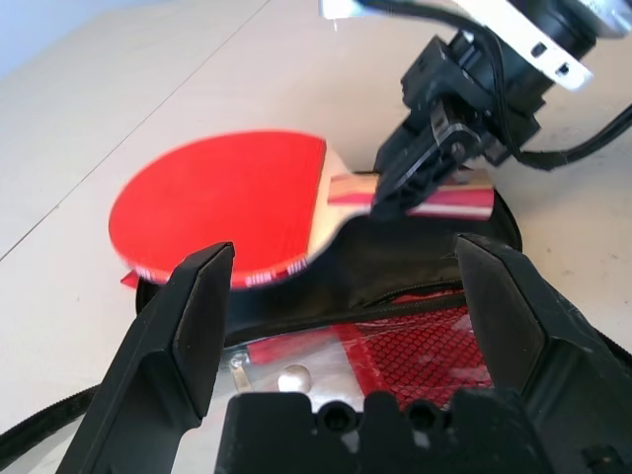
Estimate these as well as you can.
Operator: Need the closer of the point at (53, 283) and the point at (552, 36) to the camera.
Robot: The point at (552, 36).
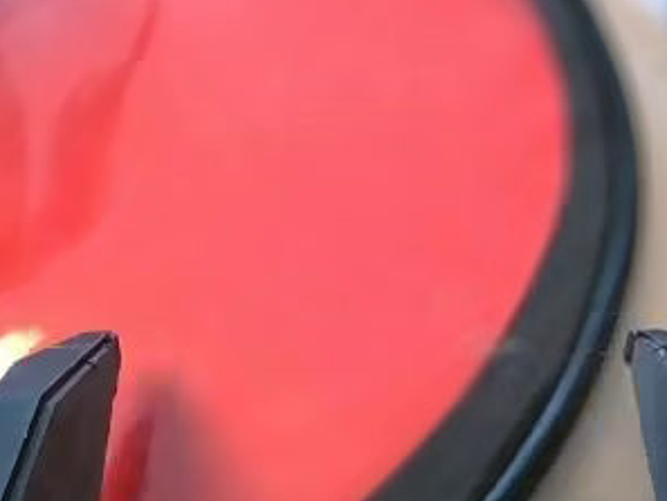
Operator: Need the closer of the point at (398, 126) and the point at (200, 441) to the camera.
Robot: The point at (200, 441).
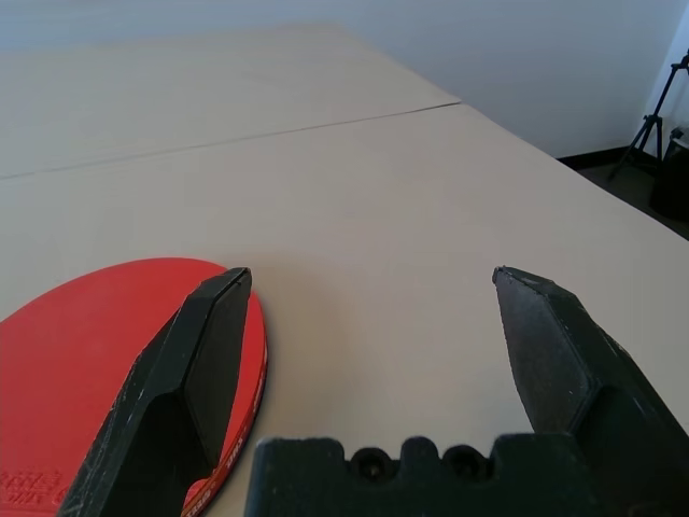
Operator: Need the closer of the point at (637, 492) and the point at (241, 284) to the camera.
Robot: The point at (637, 492).
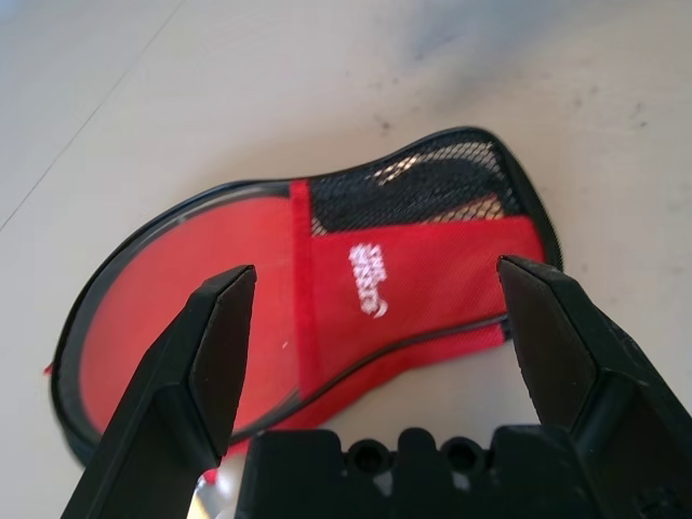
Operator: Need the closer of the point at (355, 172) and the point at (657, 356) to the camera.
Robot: The point at (657, 356).
